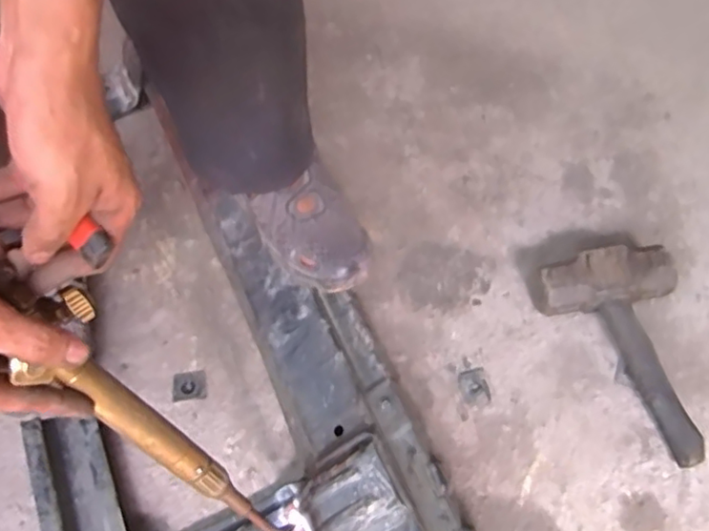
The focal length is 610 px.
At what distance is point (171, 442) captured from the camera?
445mm

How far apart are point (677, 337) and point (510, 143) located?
0.339m

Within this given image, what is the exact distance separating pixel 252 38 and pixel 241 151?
0.120 metres

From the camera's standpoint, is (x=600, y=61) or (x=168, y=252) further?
(x=600, y=61)

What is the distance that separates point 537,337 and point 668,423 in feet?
0.536

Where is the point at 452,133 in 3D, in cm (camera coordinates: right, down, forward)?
(14.0, -18.6, 86.0)

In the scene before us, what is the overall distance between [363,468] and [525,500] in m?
0.191

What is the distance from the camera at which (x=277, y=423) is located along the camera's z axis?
0.664 metres

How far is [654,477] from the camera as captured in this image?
0.612 meters

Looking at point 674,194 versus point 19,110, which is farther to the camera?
point 674,194

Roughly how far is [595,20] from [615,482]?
2.376ft

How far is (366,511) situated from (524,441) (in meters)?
0.208

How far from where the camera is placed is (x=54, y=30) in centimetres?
30.4

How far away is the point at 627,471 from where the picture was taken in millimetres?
615

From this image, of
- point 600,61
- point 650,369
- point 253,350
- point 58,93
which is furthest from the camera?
point 600,61

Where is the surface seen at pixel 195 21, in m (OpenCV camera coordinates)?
(-0.111, -0.170, 0.438)

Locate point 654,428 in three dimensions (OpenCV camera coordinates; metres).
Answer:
(0.325, 0.177, 0.633)

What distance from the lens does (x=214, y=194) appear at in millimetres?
748

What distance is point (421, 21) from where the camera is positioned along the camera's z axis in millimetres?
986

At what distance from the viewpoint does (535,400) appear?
25.82 inches

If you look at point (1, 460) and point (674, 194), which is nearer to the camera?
point (1, 460)

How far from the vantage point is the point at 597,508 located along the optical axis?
599 mm

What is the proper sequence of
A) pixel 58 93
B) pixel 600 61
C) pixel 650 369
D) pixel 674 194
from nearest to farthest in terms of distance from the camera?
pixel 58 93, pixel 650 369, pixel 674 194, pixel 600 61
